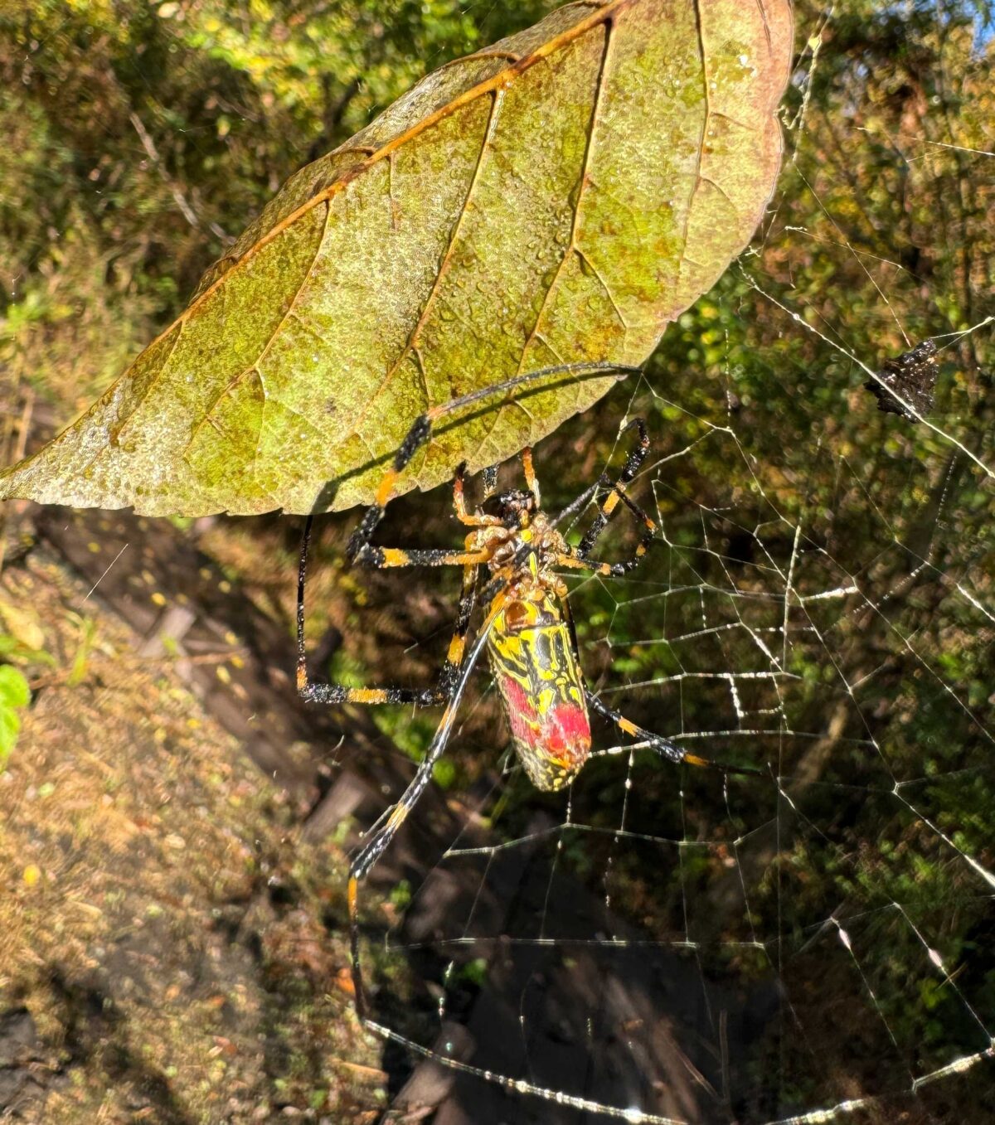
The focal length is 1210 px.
Which of pixel (405,335) and the spider at (509,620) is at the front, depth-wise?
[a] the spider at (509,620) [b] pixel (405,335)

[b]

Which is closer to where the photo was taken from, pixel (994,344) or pixel (691,131)?
[a] pixel (691,131) [b] pixel (994,344)

[a]

Estimate the camera's range to pixel (750,109).
[a] 15 millimeters [b] 26 millimeters [c] 45 millimeters [d] 78 millimeters

[c]

